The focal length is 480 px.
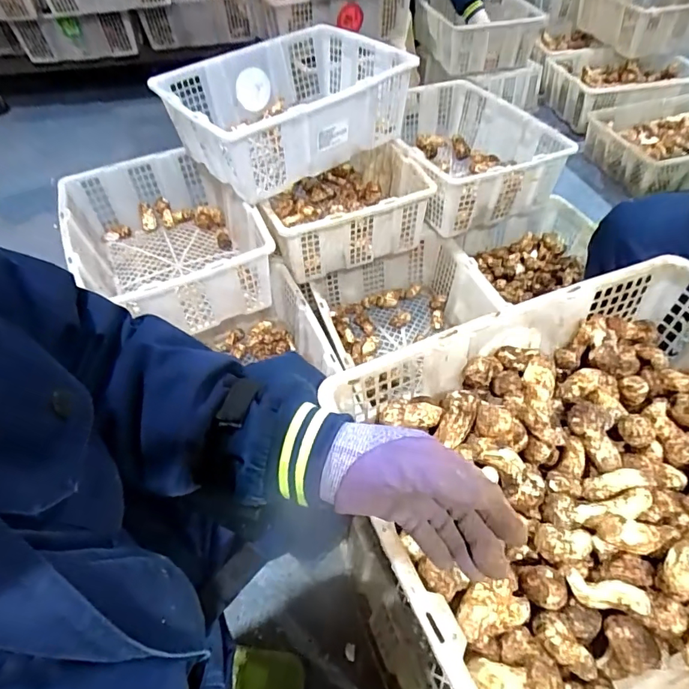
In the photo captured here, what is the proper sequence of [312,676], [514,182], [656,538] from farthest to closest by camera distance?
[514,182]
[312,676]
[656,538]

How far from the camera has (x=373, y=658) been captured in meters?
0.722

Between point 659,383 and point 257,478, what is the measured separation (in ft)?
1.577

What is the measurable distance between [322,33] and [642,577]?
114.4 cm

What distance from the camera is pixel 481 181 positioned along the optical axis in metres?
0.978

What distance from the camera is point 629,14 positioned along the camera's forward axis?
1.603 m

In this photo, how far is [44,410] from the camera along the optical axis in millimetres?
215

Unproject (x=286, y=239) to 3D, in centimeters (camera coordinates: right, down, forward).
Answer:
(-11.1, -20.1, 91.1)

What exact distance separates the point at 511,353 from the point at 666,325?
0.232 m

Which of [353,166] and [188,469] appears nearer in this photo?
[188,469]

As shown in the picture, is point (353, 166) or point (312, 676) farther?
point (353, 166)

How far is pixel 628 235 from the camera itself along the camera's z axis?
670 mm

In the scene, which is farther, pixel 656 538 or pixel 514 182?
pixel 514 182

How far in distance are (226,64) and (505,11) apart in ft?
3.699

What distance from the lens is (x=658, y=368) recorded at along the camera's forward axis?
546 mm

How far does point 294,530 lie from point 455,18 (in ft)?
5.776

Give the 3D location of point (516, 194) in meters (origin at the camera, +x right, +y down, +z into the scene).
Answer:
(0.386, -0.338, 1.071)

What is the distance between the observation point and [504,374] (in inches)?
20.57

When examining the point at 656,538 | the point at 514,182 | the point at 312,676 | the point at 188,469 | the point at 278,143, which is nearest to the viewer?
the point at 188,469

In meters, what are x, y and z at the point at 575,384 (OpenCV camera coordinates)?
(0.248, 0.043, 0.511)

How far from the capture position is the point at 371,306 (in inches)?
46.03

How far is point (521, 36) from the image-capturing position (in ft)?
5.661

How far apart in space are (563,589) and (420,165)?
0.851 m
